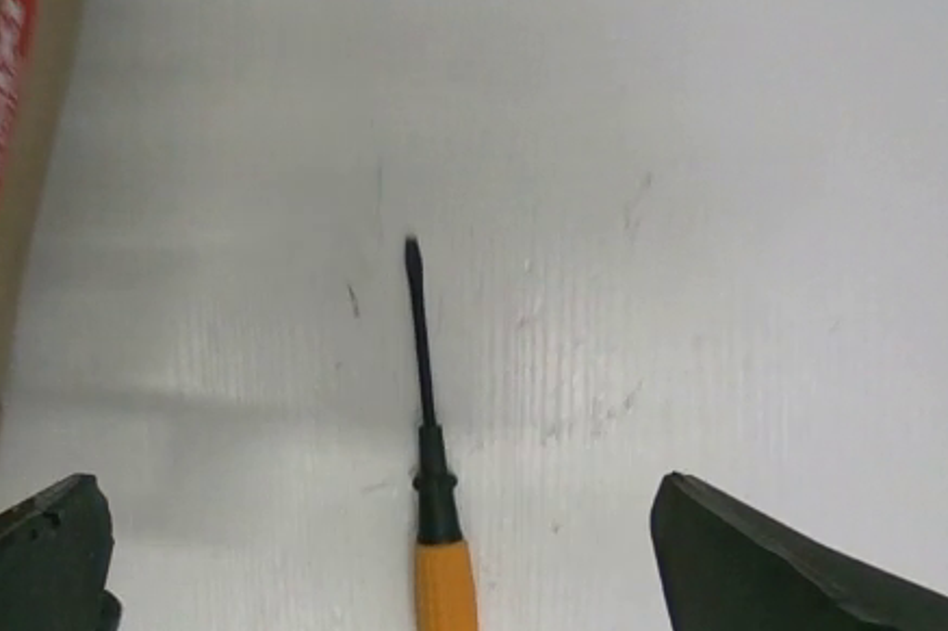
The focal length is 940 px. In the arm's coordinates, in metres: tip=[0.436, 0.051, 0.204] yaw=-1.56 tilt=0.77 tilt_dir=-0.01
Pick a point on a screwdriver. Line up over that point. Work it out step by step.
Screwdriver: pixel (445, 564)
Spot straight below the gripper: (381, 371)
Error right in the picture: about 0.022 m
Error up in the picture: about -0.066 m
Picture right, in the arm's axes = (cos(yaw), sin(yaw)) = (cos(-1.56), sin(-1.56)) = (0.011, -1.000)
Picture up, in the arm's axes = (-sin(yaw), cos(yaw)) = (1.000, 0.011)
Move = error right * picture right + error up * picture up = 0.022 * (0.011, -1.000) + (-0.066) * (1.000, 0.011) = (-0.066, -0.023) m
Target = tip + move = (0.436, 0.051) + (-0.066, -0.023) = (0.370, 0.028) m
Distance to move = sqrt((-0.066)^2 + (-0.023)^2) = 0.070 m
Lined up to begin with (within 0.02 m)? 0.070 >= 0.02, so no
